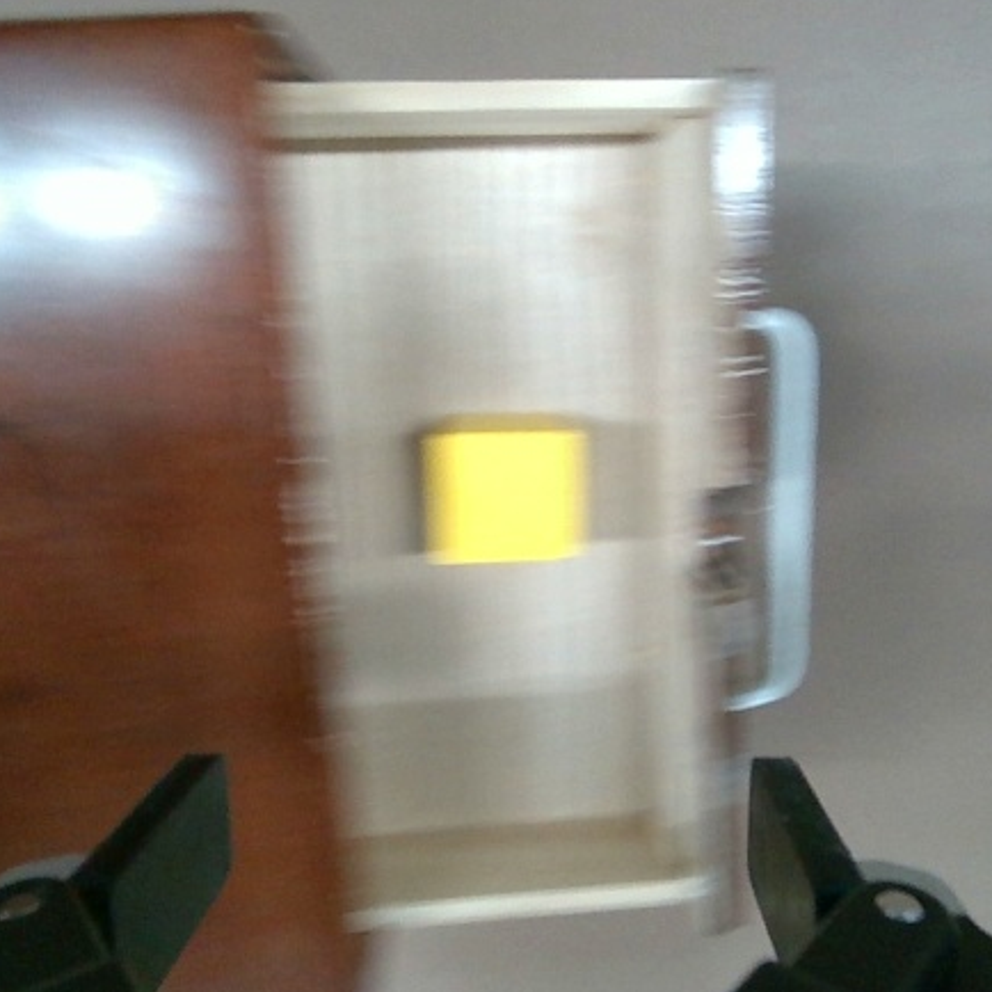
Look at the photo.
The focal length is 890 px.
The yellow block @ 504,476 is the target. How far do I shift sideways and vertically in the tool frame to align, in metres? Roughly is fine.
left by 0.01 / up by 0.04

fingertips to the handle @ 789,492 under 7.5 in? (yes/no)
no

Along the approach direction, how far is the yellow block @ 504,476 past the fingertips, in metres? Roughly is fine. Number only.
0.18

